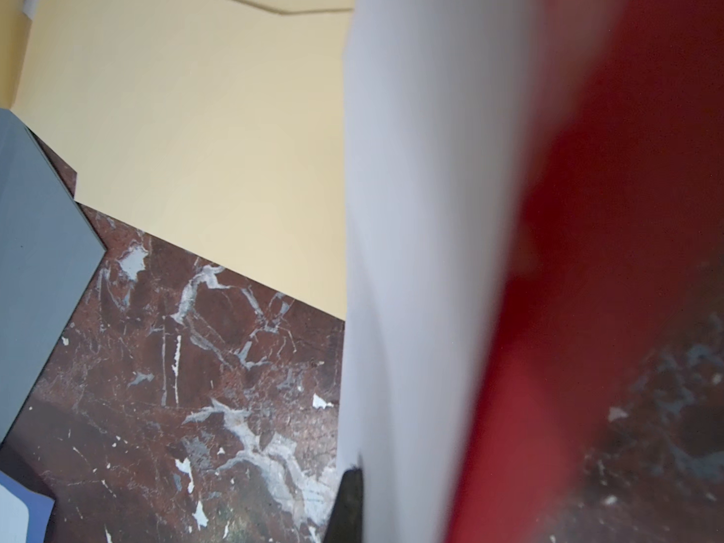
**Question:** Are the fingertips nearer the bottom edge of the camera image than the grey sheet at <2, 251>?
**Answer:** Yes.

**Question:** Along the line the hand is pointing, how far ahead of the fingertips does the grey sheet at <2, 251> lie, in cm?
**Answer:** It's 13.8 cm.

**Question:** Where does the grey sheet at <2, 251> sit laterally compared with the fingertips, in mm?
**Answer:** 233 mm left, approximately.

